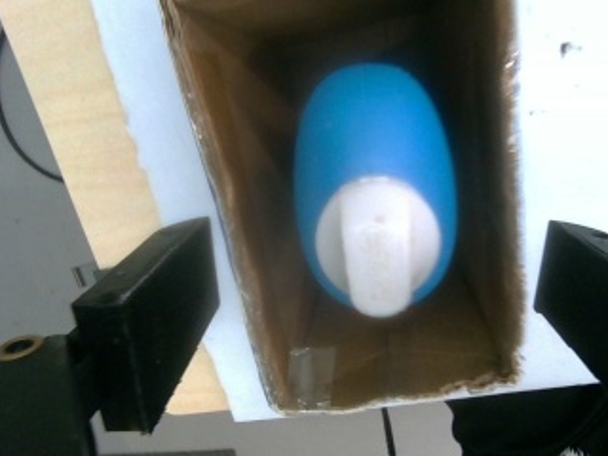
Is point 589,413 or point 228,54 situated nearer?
point 228,54

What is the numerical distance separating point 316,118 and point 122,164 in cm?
25.3

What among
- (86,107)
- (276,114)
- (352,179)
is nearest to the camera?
(352,179)

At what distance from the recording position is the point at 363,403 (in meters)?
0.157

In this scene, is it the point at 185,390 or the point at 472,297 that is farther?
the point at 185,390

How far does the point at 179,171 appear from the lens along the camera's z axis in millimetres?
324

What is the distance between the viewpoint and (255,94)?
19.3 centimetres

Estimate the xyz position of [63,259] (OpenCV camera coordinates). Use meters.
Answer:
(-0.629, 0.083, 1.131)

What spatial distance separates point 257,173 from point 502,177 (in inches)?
3.80

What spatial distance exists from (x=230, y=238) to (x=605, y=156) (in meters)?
0.262

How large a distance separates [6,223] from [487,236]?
50.71 inches

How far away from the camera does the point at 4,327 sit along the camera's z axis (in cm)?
123.5

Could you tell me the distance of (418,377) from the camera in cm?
15.9

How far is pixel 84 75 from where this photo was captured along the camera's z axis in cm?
32.4

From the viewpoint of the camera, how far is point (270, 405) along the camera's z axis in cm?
16.6

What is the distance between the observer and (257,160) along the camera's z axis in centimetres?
17.9

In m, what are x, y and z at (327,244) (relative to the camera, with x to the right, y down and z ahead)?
(0.006, 0.004, 0.108)
